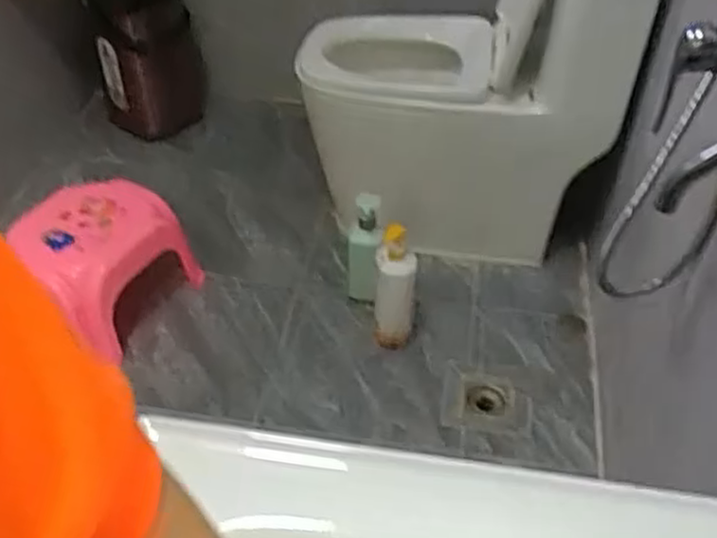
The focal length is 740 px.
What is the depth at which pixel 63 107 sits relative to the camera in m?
2.030

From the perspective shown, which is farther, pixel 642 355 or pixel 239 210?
pixel 239 210

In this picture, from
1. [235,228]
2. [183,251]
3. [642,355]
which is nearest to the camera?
[642,355]

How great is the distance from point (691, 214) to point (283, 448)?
0.699 metres

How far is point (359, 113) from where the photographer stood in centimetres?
151.6

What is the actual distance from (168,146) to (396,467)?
1812mm

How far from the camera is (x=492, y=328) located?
148.3 cm

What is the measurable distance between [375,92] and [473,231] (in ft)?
1.209

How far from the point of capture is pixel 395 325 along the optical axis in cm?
149.8

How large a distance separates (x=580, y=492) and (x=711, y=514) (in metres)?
0.061

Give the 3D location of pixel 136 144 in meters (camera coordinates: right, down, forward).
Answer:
(-0.606, -0.337, 2.071)

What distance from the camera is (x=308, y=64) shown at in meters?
1.574

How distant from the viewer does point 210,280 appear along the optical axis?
1.657 m

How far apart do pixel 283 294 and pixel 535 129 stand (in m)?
0.623

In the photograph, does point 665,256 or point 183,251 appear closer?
point 665,256

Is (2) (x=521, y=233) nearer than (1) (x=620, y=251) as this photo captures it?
No

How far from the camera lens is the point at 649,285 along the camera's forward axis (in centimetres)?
98.7

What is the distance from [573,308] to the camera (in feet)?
5.360

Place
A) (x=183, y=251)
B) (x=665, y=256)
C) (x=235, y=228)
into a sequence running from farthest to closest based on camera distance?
(x=235, y=228)
(x=183, y=251)
(x=665, y=256)

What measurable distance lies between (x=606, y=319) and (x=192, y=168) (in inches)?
45.56

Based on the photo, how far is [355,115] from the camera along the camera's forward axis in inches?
60.10

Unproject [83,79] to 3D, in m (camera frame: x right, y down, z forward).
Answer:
(-0.723, -0.496, 2.008)

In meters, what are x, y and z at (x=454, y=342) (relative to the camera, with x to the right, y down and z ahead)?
(0.193, 0.149, 1.483)
